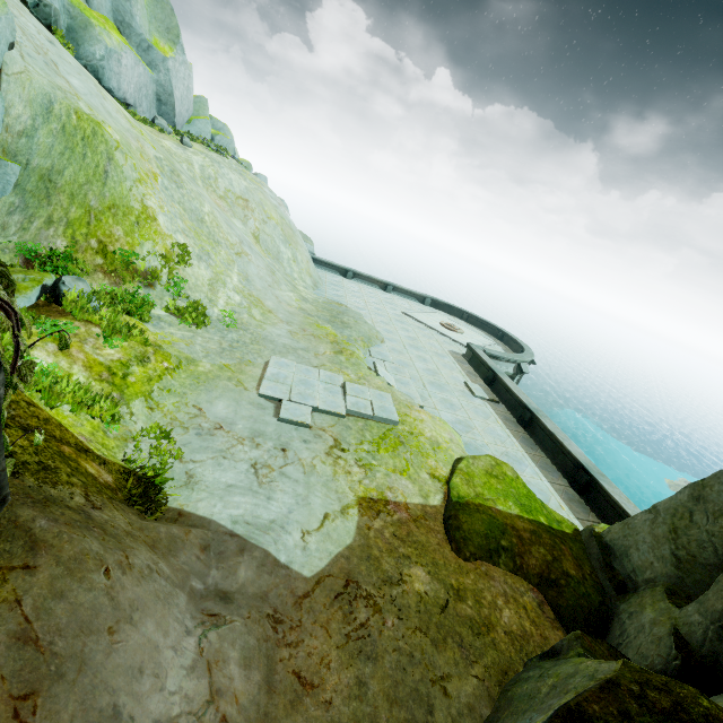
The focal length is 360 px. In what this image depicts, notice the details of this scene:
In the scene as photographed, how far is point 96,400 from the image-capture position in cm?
662

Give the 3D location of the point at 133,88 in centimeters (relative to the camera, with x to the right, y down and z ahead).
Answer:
(-1259, -1509, 2000)

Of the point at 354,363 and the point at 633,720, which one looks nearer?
the point at 633,720

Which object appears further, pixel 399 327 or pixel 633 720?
pixel 399 327

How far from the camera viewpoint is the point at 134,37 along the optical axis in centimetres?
2036

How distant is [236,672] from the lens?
151 inches

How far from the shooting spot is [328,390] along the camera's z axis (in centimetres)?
1078

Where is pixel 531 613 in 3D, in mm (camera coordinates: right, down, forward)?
(2991, 4442, 6359)

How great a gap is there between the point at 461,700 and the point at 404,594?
56.0 inches

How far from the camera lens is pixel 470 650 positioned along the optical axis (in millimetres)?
5387

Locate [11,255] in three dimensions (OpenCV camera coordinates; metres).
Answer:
(-9.23, -2.79, 9.55)

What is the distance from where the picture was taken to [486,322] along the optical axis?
31266mm

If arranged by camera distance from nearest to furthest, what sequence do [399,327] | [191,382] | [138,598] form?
1. [138,598]
2. [191,382]
3. [399,327]

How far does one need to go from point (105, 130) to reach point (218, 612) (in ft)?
44.8

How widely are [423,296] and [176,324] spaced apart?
24.5 meters

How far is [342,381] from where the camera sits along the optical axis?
1162cm

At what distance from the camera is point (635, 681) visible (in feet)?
12.8

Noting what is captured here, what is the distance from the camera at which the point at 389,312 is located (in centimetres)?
2542

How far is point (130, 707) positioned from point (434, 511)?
20.0 feet

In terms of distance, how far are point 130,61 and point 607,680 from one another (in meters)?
28.8

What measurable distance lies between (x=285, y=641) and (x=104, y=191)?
41.7 feet

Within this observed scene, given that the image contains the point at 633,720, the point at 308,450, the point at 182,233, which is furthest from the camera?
the point at 182,233

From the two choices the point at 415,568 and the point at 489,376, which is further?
the point at 489,376
